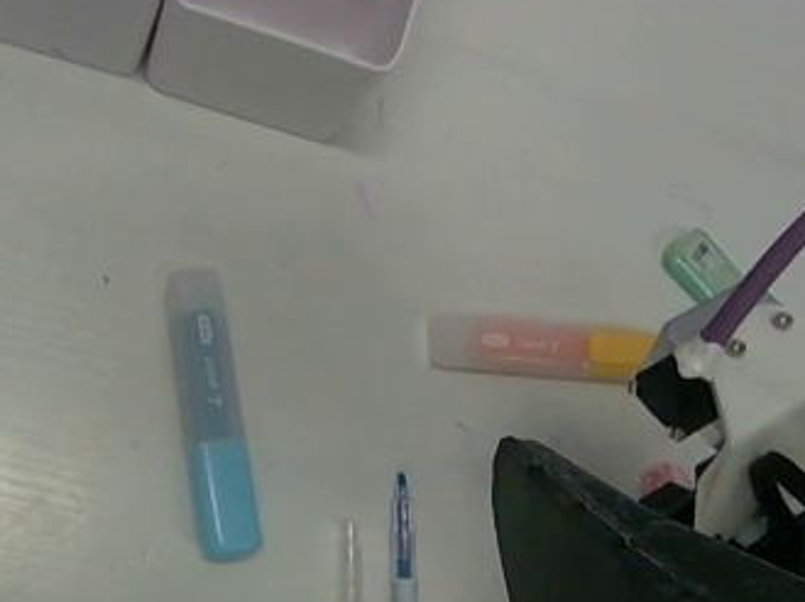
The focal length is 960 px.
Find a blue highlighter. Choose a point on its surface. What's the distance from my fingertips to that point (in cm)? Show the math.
Where the fingertips would meet: pixel (227, 453), depth ≈ 14.9 cm
Blue highlighter: pixel (194, 299), depth ≈ 39.6 cm
Ahead = object depth - fingertip depth = 39.6 - 14.9 = 24.7 cm
Right of the fingertips ≈ -2.4 cm
Down from the fingertips ≈ -3.6 cm
Total distance = √(ahead² + right² + down²) = √(24.7² + (-2.4)² + (-3.6)²) = 25.1 cm
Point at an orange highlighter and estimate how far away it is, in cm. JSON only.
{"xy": [480, 343], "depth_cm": 42.5}
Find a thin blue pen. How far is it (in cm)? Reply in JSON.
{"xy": [404, 588], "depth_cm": 39.9}
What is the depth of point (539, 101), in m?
0.480
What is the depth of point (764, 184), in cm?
50.7
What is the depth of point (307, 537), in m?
0.397
